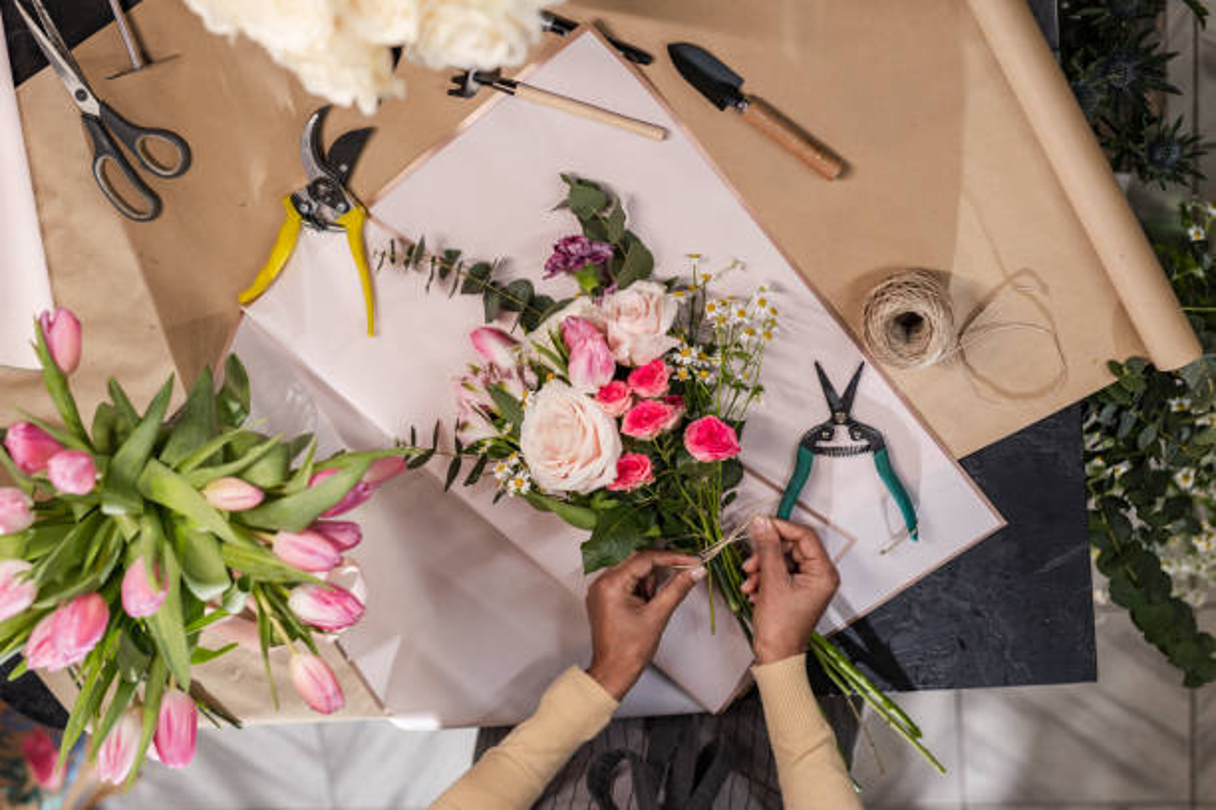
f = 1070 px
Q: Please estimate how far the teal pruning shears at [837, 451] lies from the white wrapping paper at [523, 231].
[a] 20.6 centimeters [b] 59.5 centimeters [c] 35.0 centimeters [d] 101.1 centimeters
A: c
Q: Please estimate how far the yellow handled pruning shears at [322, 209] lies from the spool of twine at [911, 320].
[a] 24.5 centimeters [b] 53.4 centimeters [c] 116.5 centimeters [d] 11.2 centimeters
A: b
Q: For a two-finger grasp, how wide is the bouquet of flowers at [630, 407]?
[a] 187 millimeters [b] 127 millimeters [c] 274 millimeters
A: c
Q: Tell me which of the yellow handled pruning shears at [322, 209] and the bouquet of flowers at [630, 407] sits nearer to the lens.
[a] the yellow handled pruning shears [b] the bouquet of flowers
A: b
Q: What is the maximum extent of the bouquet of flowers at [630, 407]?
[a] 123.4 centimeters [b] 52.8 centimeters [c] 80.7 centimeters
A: b
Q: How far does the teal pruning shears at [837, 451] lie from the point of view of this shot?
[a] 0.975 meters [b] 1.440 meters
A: a
